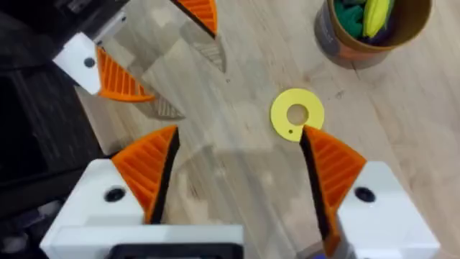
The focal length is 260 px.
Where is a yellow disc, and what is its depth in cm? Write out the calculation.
Location: (295, 96)
Edge pixels: (274, 126), (319, 100)
Size in the image = sqrt((319 - 274)^2 + (126 - 100)^2) = 52 px
Real size ≈ 8.7 cm
Depth = focal length * real size / size in the image = 260 * 8.7 / 52 = 43.5 cm
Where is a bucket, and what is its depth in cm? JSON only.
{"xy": [341, 46], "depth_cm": 39.4}
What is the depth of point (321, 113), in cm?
43.4
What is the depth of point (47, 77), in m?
1.255
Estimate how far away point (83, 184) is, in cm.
12.1
